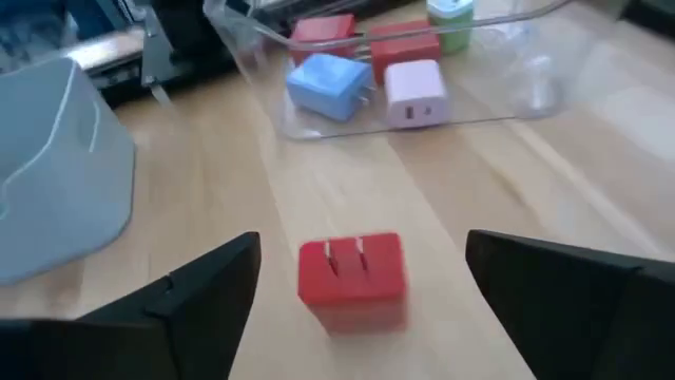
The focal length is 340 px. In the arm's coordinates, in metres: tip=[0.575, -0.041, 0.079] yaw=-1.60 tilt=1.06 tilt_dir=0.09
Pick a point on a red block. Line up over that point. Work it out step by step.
Red block: at (351, 271)
Spot straight below the gripper: (382, 295)
Gap right in the image ≈ -0.012 m
Gap up in the image ≈ 0.010 m
Image right, in the arm's axes = (cos(yaw), sin(yaw)) = (cos(-1.60), sin(-1.60)) = (-0.029, -1.000)
Image up, in the arm's axes = (-sin(yaw), cos(yaw)) = (1.000, -0.029)
Move = gap right * image right + gap up * image up = -0.012 * (-0.029, -1.000) + 0.010 * (1.000, -0.029) = (0.010, 0.012) m
New position = tip + move = (0.575, -0.041) + (0.010, 0.012) = (0.585, -0.029) m
Length of the move = sqrt(0.010^2 + 0.012^2) = 0.016 m
Lined up already (within 0.02 m)? 0.016 < 0.02, so yes
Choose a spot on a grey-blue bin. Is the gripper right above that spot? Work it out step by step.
Grey-blue bin: at (53, 168)
Spot straight below the gripper: (382, 295)
Gap right in the image ≈ -0.182 m
Gap up in the image ≈ 0.078 m
Image right, in the arm's axes = (cos(yaw), sin(yaw)) = (cos(-1.60), sin(-1.60)) = (-0.029, -1.000)
Image up, in the arm's axes = (-sin(yaw), cos(yaw)) = (1.000, -0.029)
Move = gap right * image right + gap up * image up = -0.182 * (-0.029, -1.000) + 0.078 * (1.000, -0.029) = (0.083, 0.180) m
New position = tip + move = (0.575, -0.041) + (0.083, 0.180) = (0.658, 0.139) m
Length of the move = sqrt(0.083^2 + 0.180^2) = 0.198 m
Lined up (within 0.02 m)? 0.198 >= 0.02, so no
